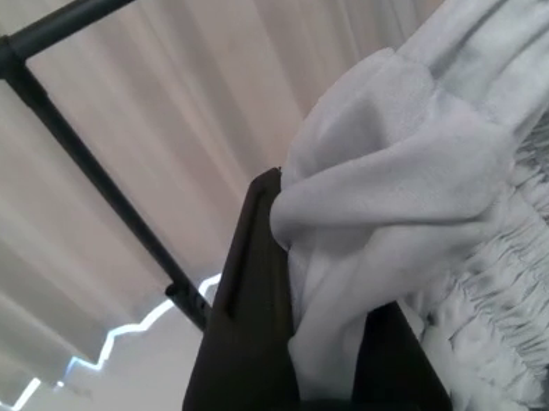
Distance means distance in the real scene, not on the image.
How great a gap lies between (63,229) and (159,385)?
56.9 cm

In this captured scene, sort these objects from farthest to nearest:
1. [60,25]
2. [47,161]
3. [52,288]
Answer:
[52,288], [47,161], [60,25]

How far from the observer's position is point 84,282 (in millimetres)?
1436

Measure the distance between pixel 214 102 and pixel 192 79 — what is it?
0.091 metres

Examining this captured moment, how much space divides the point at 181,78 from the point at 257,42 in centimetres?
22.1

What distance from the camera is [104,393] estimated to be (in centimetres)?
145.0

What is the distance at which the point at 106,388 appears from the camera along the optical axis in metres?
1.461

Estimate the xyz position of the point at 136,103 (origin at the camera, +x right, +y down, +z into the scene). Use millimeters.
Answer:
(-363, -269, 1157)

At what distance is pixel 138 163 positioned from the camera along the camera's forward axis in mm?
1264

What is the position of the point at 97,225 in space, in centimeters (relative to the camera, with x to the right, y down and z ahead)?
(-52.5, 6.0, 130.5)

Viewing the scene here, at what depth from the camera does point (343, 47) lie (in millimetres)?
1248

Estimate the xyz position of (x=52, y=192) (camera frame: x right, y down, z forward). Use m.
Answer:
(-0.615, -0.036, 1.204)

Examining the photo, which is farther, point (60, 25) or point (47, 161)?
point (47, 161)

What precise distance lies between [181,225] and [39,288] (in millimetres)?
482

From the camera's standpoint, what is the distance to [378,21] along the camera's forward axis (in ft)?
4.044

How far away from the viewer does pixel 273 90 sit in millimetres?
1265

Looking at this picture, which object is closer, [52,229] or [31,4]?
[31,4]

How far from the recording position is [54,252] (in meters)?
1.326

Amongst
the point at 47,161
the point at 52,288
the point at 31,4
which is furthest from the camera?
the point at 52,288

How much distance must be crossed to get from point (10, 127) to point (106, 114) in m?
0.231

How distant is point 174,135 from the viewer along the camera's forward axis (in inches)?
49.18

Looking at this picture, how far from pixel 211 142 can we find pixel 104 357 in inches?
34.20

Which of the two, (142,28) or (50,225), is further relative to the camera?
(50,225)
